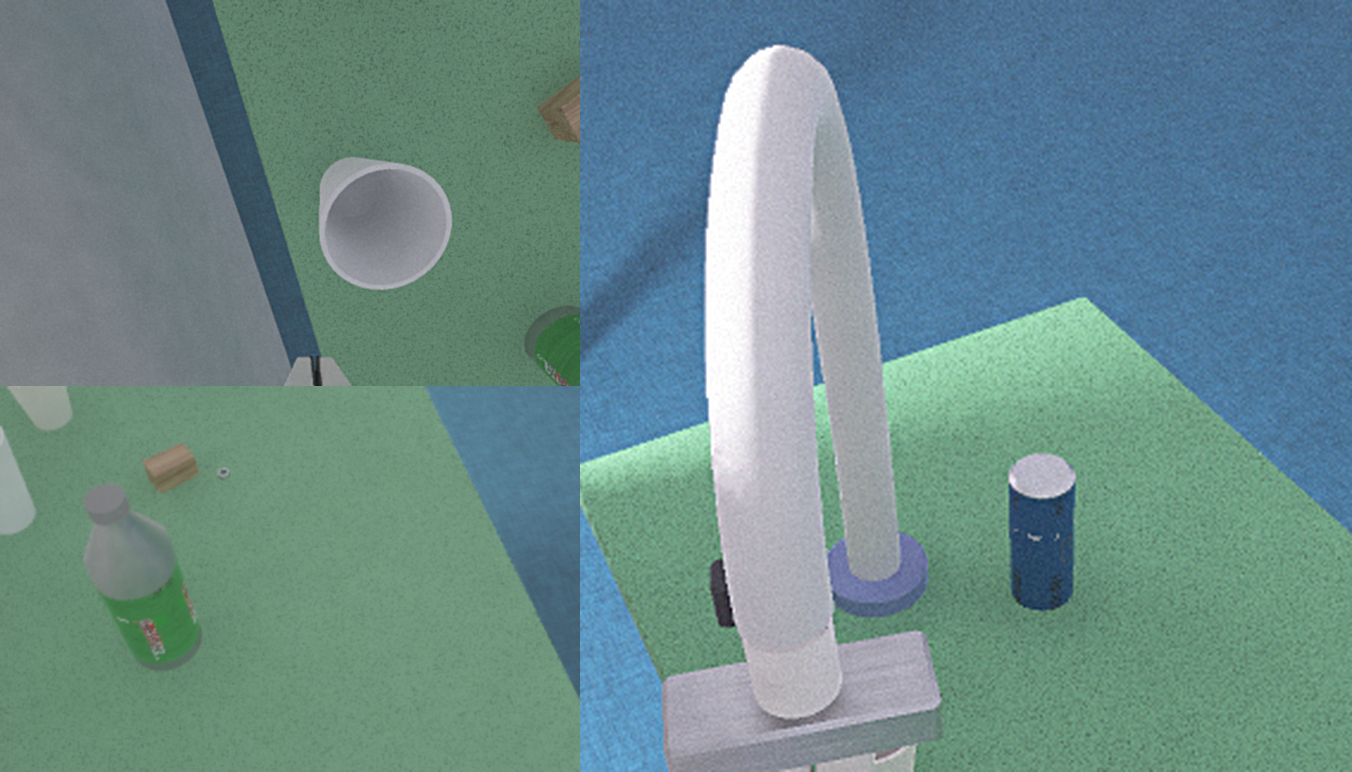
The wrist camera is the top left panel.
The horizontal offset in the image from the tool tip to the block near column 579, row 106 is 20.3 cm to the right.
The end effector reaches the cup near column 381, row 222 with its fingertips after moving 6.3 cm to the right, 0.4 cm up and 17.2 cm forward.
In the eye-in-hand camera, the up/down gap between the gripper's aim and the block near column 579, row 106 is 8.9 cm up.
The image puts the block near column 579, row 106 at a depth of 27.6 cm.
